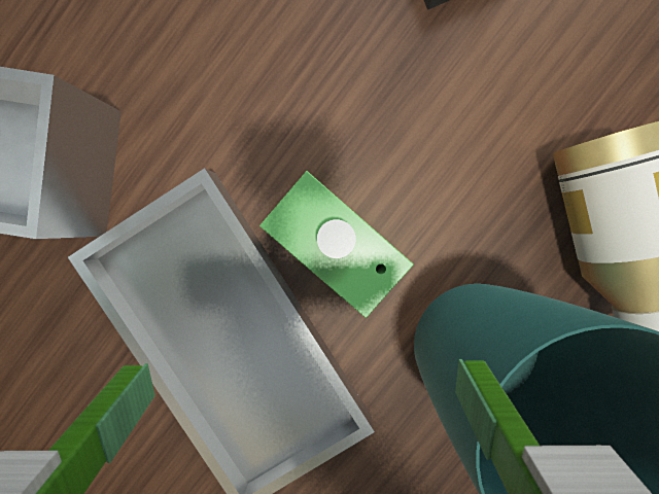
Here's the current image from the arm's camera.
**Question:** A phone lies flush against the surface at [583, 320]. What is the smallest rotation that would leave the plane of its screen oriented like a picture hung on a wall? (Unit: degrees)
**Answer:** 0

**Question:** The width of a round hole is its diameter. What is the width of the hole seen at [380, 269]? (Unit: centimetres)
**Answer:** 0.7

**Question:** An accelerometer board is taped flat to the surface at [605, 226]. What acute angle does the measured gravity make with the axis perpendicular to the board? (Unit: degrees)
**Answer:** 55

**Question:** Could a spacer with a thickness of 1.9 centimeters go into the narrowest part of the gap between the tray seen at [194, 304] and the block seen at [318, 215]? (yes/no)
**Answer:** No

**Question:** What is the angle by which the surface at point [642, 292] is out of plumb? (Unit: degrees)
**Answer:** 46

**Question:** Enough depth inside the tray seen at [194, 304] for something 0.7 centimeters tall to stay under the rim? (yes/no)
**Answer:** Yes

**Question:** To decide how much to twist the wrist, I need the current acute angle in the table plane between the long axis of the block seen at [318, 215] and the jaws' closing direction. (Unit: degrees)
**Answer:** 42

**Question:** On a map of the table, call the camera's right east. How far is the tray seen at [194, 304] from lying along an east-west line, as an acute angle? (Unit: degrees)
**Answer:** 58

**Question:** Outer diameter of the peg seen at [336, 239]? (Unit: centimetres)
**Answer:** 2.3

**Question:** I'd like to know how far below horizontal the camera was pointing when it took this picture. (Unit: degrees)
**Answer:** 87

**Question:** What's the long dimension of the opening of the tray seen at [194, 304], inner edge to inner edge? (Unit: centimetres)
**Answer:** 18.9

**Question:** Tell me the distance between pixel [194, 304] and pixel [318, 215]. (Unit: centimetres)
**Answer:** 10.6

